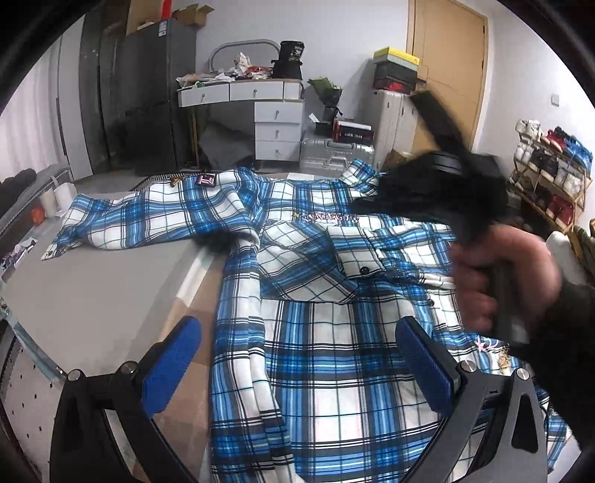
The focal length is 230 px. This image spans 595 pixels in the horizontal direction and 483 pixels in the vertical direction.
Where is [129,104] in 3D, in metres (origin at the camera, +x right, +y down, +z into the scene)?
(-1.329, -1.159, 1.150)

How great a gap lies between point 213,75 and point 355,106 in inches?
44.90

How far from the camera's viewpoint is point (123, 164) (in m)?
1.544

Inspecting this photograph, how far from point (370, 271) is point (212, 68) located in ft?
6.410

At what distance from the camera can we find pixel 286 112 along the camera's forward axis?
1.320 metres

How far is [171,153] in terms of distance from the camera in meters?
1.469

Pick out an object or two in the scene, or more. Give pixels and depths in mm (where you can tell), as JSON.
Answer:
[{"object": "white drawer desk", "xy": [279, 123], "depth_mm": 1368}, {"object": "grey table", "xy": [93, 290]}, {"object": "silver suitcase", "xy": [334, 156], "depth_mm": 1321}, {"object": "dark cabinet", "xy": [148, 100], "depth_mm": 1146}, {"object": "shoe rack", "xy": [550, 174]}]

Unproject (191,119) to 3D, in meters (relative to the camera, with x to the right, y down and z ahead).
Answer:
(-0.797, -0.992, 1.371)

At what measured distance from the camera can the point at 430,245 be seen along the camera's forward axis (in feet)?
1.134

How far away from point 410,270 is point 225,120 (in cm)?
170.5

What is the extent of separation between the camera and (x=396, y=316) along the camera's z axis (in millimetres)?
244

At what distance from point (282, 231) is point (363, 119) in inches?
66.91

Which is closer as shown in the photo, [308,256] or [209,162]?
[308,256]

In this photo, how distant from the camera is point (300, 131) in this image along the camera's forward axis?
4.617 ft

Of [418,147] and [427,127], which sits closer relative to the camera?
[427,127]

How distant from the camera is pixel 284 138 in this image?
1.437 meters

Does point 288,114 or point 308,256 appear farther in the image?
point 288,114

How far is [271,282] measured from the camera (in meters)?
0.284
